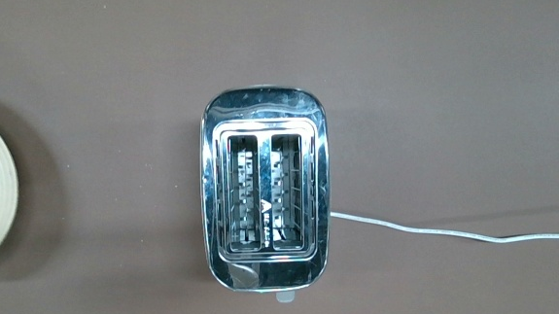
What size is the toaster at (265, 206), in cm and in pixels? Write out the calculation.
Physical size ≈ 24.1 cm
Endpoints: (265, 87), (265, 291)
Size in pixels = 291 - 87 = 204 px
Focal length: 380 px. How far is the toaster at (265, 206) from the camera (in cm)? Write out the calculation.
Distance from the camera = focal length * physical size / size in pixels = 380 * 24.1 / 204 = 44.9 cm
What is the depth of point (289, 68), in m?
0.602
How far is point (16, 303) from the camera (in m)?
0.641
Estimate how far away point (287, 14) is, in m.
0.594
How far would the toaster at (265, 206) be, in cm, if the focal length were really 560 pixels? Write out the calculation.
Distance from the camera = focal length * physical size / size in pixels = 560 * 24.1 / 204 = 66.2 cm
